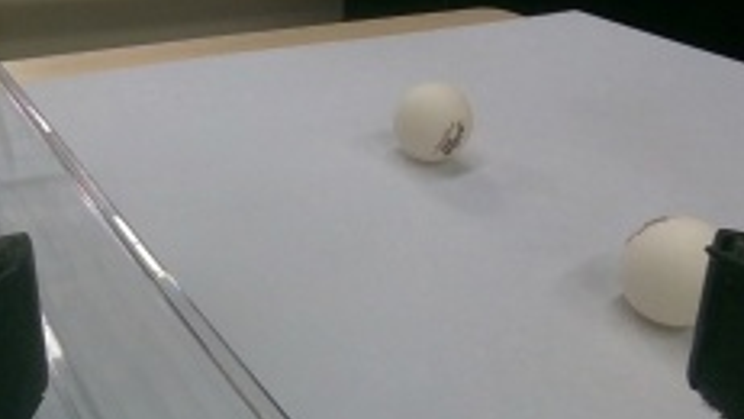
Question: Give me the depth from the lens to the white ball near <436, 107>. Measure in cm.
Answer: 34.2 cm from the camera.

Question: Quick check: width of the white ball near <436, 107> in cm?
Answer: About 3.7 cm across.

